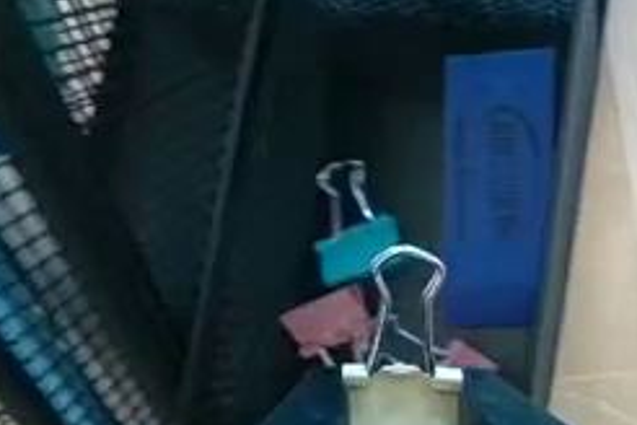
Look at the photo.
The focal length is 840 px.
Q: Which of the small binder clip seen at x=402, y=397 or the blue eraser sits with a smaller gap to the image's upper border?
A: the blue eraser
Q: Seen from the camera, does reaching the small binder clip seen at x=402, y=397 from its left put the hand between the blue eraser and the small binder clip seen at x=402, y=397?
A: no
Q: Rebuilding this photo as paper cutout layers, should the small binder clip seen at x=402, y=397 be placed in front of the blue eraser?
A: yes
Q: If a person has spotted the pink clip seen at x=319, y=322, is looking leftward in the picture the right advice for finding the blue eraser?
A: no
